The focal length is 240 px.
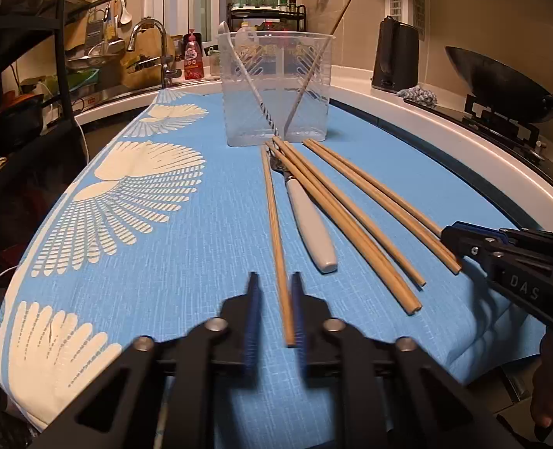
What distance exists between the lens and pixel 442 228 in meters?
0.171

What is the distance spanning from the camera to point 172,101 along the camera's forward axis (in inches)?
21.91

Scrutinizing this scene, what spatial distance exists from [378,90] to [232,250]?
692 millimetres

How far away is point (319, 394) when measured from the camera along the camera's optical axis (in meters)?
0.084

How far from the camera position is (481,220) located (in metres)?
0.181

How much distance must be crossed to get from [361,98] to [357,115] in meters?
0.048

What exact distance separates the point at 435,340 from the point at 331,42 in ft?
1.090

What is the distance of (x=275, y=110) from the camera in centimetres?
28.9

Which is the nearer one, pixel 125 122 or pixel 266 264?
pixel 266 264

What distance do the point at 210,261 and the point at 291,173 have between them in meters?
0.116

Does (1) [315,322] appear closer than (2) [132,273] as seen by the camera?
Yes

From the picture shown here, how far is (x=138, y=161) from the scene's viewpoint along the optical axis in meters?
0.264

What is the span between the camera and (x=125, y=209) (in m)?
0.186

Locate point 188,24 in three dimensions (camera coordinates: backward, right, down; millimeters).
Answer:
(-917, -493, -1118)

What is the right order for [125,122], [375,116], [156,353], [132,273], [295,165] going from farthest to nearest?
[125,122], [375,116], [295,165], [132,273], [156,353]

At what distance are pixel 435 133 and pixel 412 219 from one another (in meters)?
0.217

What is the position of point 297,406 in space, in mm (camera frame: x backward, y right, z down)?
(-79, 9, 77)

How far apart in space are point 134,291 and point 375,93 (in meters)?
0.639

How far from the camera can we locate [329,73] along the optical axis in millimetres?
268

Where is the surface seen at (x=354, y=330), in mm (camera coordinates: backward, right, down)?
(-73, 27, 37)

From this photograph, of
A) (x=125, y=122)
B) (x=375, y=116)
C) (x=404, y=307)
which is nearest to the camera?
(x=404, y=307)

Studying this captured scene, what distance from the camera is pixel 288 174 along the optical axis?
0.726 ft

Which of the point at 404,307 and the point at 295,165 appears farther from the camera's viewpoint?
the point at 295,165
